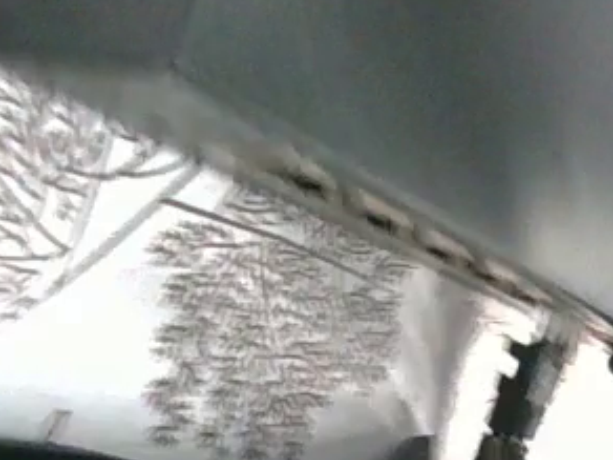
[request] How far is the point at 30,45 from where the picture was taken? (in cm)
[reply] 8.0 cm
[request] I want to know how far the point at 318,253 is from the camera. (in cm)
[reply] 12.3 cm
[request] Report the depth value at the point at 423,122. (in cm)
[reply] 9.2 cm
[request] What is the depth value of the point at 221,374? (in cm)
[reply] 11.2 cm
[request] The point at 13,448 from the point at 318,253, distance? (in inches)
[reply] 1.8 in
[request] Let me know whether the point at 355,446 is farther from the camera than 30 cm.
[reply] no
